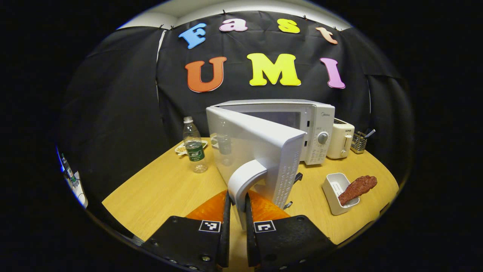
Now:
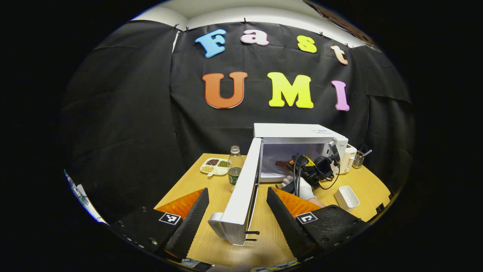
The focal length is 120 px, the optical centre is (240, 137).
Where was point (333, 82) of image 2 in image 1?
[321, 59]
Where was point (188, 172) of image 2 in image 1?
[164, 154]
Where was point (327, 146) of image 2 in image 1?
[305, 116]
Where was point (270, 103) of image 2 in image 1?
[251, 83]
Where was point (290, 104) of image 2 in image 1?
[274, 82]
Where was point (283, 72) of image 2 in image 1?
[264, 52]
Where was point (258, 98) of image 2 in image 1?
[239, 79]
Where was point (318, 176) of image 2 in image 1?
moved
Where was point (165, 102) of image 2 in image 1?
[152, 92]
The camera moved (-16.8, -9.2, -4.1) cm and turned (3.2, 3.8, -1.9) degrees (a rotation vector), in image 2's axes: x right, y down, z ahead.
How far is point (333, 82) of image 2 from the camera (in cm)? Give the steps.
Match in image 1: (321, 59)
Lens distortion: too large to triangulate
Estimated depth ~ 66.1 cm
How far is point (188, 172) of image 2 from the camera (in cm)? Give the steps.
Match in image 1: (164, 154)
Lens distortion: too large to triangulate
Estimated depth ~ 55.2 cm
